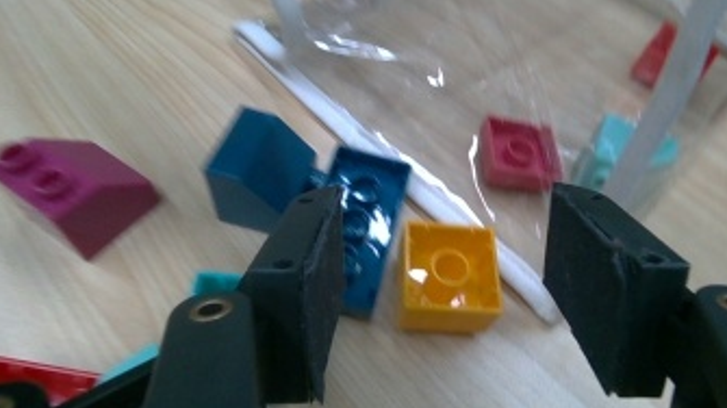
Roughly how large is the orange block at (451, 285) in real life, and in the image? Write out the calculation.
Actual span ≈ 3.4 cm
Edges: (451, 226), (451, 330)
Span in the image = 330 - 226 = 104 px
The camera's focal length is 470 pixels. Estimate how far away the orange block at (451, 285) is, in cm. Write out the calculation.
Depth = focal length * actual span / span in the image = 470 * 3.4 / 104 = 15.4 cm
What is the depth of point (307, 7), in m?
0.258
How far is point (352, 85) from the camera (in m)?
0.228
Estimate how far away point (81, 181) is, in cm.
14.5
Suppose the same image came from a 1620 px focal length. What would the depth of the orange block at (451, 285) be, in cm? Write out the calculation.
Depth = focal length * actual span / span in the image = 1620 * 3.4 / 104 = 53.0 cm
